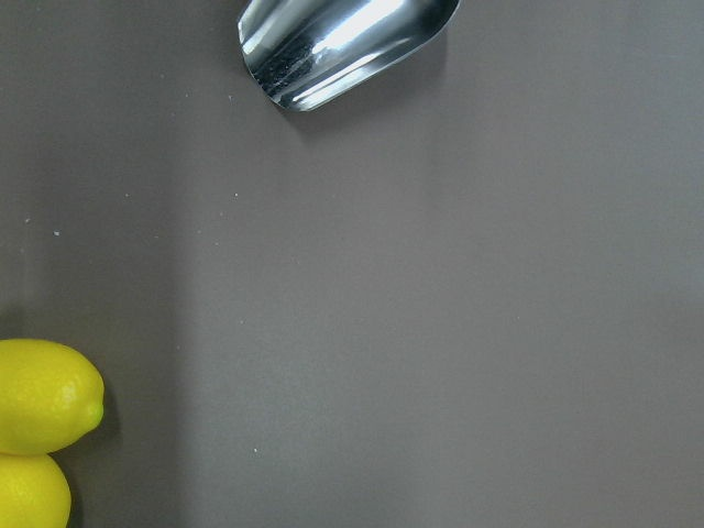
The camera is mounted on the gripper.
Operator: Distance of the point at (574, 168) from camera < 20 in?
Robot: yep
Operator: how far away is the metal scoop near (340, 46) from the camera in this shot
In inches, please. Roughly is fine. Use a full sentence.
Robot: The camera sees the metal scoop near (340, 46) at a depth of 12 in.
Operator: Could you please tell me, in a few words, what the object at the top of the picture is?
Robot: A shiny metal scoop.
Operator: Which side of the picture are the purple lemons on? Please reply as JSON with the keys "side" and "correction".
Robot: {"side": "left", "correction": "The lemons are yellow, not purple."}
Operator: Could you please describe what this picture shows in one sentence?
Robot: A shiny metal scoop and two yellow lemons, each partly out of view, lie on a plain grey surface.
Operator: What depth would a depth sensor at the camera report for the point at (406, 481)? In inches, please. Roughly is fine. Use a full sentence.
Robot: Seen from the camera, the point at (406, 481) lies at a depth of 15 in.
